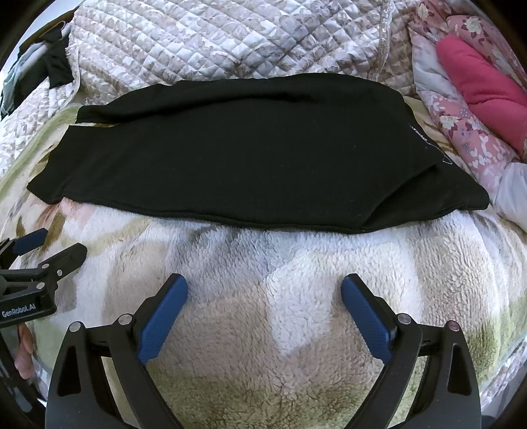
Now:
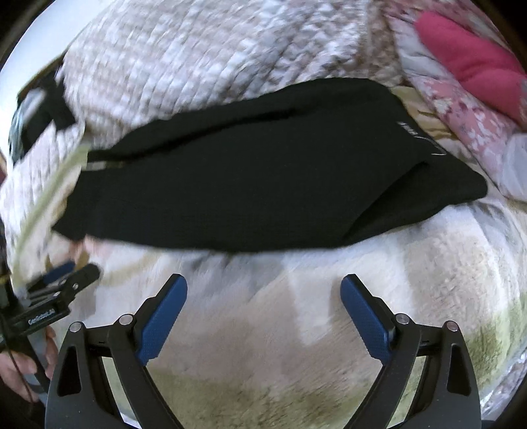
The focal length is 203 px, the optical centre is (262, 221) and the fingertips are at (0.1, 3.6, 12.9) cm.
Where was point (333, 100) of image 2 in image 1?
[348, 94]
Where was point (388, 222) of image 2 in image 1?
[400, 217]
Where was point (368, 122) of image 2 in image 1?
[382, 120]
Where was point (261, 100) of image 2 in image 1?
[271, 81]
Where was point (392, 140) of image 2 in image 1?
[405, 141]
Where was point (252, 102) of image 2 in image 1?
[261, 81]
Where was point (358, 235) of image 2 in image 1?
[374, 225]
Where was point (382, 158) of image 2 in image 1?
[396, 155]
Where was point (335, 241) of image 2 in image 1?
[355, 226]
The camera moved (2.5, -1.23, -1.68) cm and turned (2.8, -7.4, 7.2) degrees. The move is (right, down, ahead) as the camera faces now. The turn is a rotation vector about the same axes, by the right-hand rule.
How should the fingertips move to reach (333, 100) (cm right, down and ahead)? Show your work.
In image 1: (348, 94)
Lens distortion: too large to triangulate
Depth by eye ~ 22.3 cm
Right of the camera ~ 9.5 cm
Down from the camera ~ -16.0 cm
Offset = (right, down, depth) - fingertips = (9.5, -16.0, 22.3) - (0.1, 3.6, 12.9) = (9.4, -19.6, 9.4) cm
Between the fingers? no
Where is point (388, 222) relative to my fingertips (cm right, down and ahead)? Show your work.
In image 1: (400, 217)
Lens distortion: too large to triangulate
Depth by eye ~ 11.3 cm
Right of the camera ~ 8.2 cm
Down from the camera ~ 0.1 cm
Offset = (right, down, depth) - fingertips = (8.2, 0.1, 11.3) - (0.1, 3.6, 12.9) = (8.1, -3.5, -1.6) cm
Between the fingers? no
